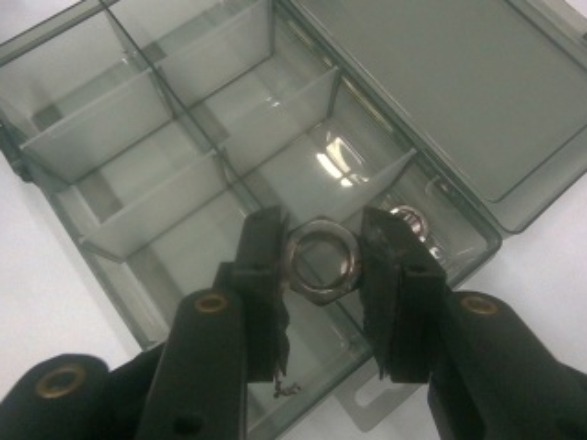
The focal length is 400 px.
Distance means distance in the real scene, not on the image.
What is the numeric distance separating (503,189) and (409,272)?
0.494 ft

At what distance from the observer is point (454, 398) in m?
0.064

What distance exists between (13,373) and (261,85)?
18.1 cm

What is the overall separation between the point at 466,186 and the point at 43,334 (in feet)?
0.690

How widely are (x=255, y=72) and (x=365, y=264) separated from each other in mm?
155

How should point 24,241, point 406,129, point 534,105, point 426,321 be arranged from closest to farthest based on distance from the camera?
point 426,321 → point 406,129 → point 24,241 → point 534,105

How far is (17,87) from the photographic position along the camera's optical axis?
0.597ft

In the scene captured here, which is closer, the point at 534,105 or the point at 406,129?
the point at 406,129

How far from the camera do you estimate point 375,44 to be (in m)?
0.219

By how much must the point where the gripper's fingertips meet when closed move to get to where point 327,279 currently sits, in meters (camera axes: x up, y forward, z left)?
(-0.008, -0.018, -0.002)

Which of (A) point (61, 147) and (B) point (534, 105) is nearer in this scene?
(A) point (61, 147)

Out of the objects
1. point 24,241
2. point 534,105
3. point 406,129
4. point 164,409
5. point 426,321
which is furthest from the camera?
point 534,105

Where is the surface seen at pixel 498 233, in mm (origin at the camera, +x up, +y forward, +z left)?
(-5, 152, -77)

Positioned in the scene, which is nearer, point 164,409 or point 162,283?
point 164,409

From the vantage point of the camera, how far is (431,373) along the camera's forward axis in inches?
2.97

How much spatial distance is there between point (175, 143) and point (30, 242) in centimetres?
8.5

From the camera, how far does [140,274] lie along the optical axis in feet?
0.604

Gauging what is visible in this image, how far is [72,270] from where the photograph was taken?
0.185m

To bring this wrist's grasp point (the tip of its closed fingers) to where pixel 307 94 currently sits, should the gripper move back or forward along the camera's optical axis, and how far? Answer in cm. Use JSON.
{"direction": "forward", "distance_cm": 5.8}

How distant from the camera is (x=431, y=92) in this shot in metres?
0.212

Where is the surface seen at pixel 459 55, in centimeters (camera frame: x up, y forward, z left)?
(8.9, 21.8, -9.0)

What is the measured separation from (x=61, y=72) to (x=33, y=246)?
8.7cm

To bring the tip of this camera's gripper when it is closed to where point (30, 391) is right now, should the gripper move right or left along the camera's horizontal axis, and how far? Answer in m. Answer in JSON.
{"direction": "left", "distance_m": 0.042}

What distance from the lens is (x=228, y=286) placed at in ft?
0.253

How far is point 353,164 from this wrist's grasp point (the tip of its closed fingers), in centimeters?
9.7

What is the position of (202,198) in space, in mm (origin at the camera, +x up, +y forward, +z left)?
(10, 186, 43)

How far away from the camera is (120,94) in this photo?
0.545ft
